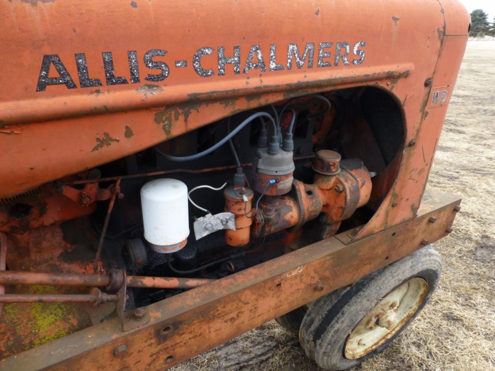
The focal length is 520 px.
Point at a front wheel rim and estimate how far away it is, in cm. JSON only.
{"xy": [386, 318], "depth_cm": 142.3}
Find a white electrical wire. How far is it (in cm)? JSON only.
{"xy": [203, 187], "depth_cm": 107.2}
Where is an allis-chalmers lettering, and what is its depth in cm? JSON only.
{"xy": [199, 63], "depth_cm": 82.5}
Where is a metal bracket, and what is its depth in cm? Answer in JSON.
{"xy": [214, 224], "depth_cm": 105.9}
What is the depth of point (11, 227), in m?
0.953
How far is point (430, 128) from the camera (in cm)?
118.5
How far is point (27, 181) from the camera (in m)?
0.774
